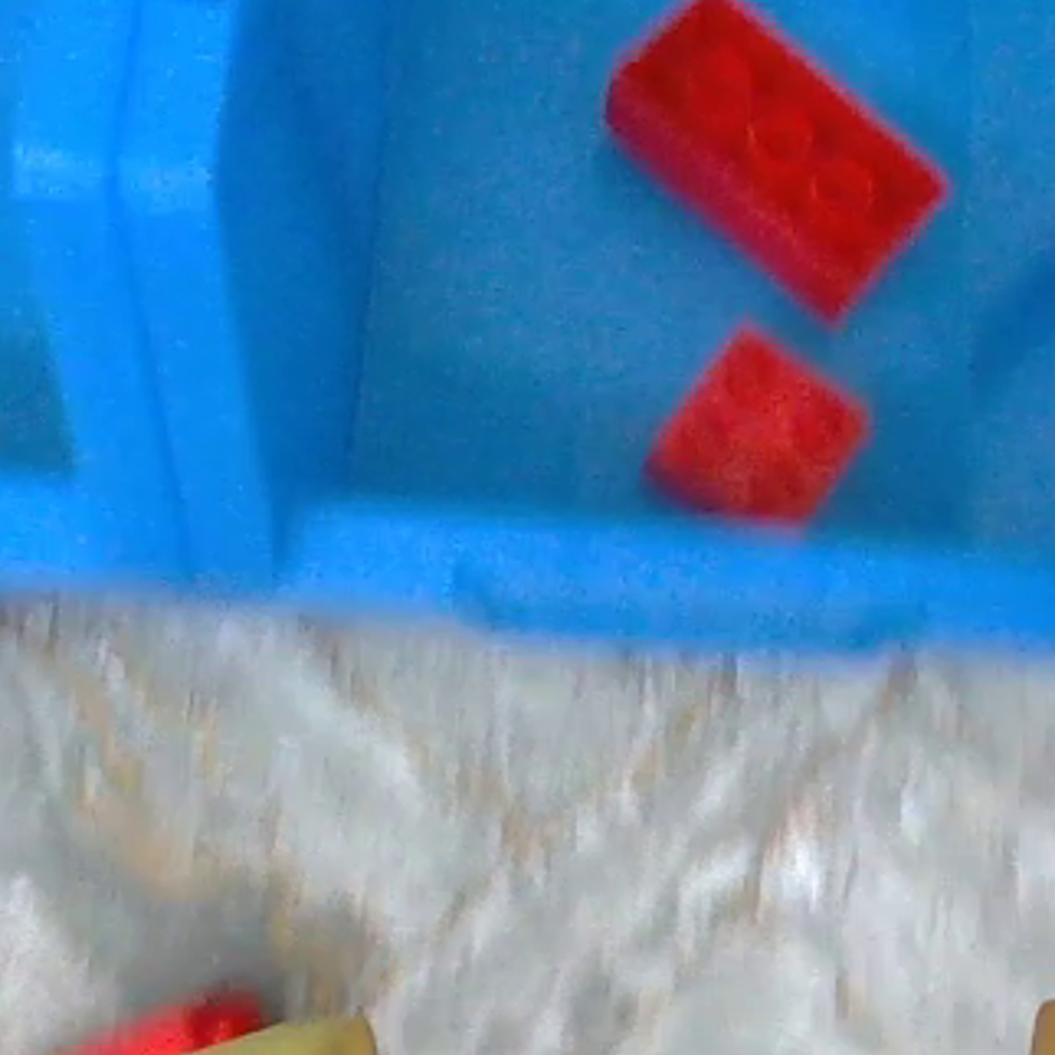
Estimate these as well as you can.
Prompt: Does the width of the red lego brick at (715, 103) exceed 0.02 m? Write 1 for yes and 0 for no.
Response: 1

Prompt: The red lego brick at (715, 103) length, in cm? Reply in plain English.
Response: The real-world length of the red lego brick at (715, 103) comes to approximately 6.5 cm.

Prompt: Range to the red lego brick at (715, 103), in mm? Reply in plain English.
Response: From the lens, the red lego brick at (715, 103) is about 251 mm away.

